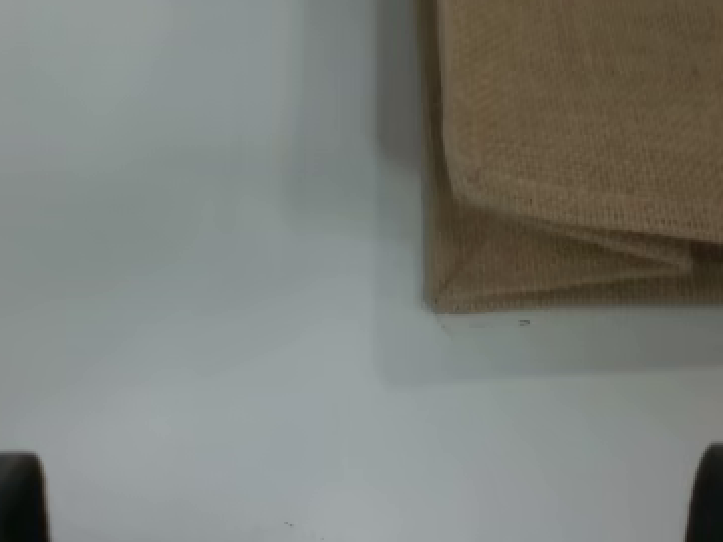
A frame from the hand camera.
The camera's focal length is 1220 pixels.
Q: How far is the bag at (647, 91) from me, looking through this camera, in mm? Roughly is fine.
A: 382
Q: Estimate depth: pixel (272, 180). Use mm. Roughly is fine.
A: 418
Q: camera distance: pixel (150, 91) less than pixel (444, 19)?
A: No
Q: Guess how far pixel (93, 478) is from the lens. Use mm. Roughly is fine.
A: 362
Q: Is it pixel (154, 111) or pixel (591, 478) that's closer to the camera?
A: pixel (591, 478)
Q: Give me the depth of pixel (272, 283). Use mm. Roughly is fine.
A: 398
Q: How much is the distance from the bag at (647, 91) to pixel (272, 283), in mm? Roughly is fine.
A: 133
